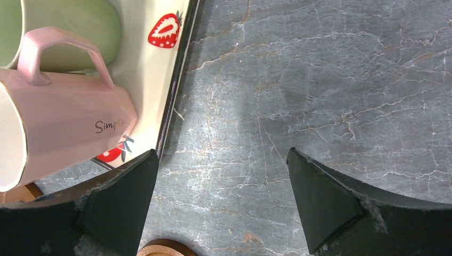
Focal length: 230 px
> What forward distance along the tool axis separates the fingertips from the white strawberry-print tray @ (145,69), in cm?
Estimated 11.0 centimeters.
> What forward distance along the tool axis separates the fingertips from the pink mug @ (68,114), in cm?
Estimated 2.8 centimeters.
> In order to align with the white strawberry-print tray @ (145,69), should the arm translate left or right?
Looks like left.
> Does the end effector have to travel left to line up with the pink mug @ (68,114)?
Yes.
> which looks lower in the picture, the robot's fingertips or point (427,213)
In the picture, point (427,213) appears lower than the robot's fingertips.
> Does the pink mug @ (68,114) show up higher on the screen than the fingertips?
Yes.
